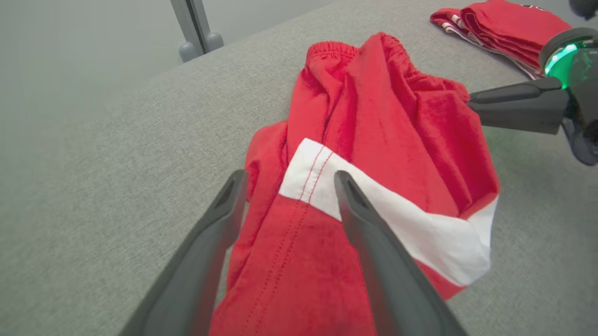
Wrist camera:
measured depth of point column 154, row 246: 15.7 centimeters
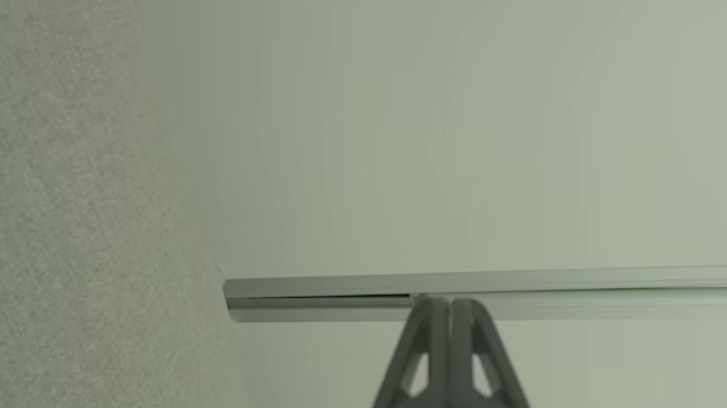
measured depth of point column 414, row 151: 70.6 centimeters
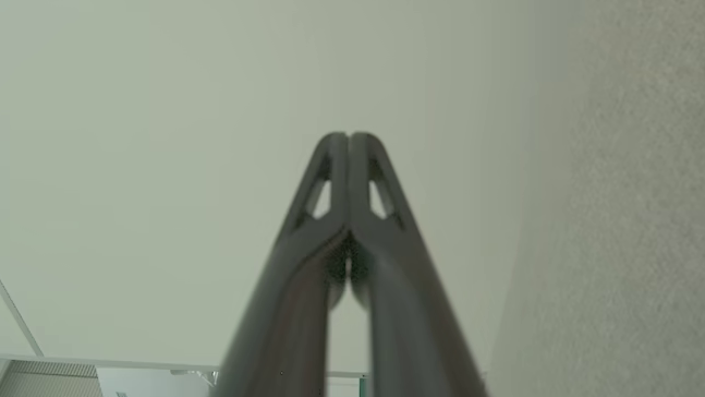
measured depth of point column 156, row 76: 76.0 centimeters
